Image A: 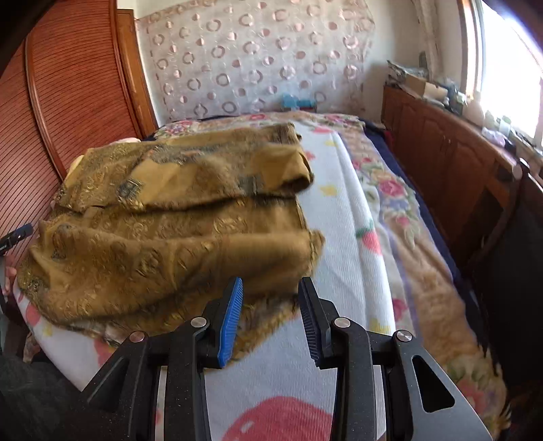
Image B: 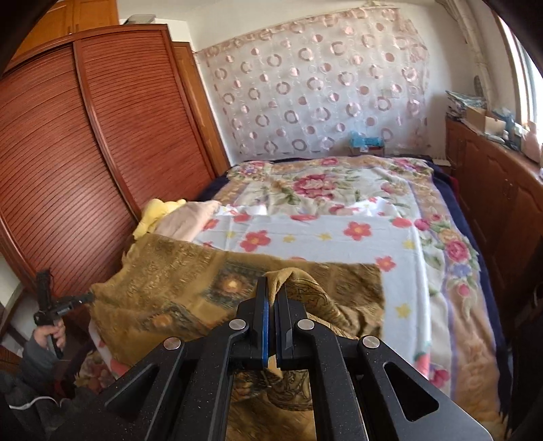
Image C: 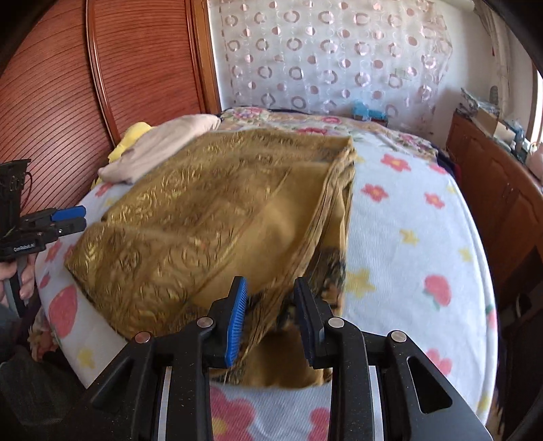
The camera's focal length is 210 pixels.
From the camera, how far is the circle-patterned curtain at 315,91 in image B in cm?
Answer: 160.5
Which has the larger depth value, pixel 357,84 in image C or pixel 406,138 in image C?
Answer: pixel 357,84 in image C
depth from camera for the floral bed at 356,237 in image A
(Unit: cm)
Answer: 17.7
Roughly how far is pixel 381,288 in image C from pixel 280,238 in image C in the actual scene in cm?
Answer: 9.7
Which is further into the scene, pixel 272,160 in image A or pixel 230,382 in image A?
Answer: pixel 272,160 in image A
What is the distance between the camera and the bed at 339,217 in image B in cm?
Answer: 45.4
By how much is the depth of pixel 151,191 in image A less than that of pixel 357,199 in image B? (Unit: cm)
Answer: 66.3
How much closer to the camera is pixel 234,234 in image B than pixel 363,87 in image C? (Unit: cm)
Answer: 89.9
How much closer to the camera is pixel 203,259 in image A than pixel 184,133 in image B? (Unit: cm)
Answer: 104.7
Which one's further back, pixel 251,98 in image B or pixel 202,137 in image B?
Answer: pixel 251,98 in image B
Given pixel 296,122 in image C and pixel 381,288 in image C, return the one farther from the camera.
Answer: pixel 296,122 in image C
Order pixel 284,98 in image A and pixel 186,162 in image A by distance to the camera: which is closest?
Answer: pixel 186,162 in image A
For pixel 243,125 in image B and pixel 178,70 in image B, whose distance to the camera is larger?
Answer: pixel 243,125 in image B
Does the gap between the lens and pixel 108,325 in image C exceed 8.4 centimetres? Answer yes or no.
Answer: yes
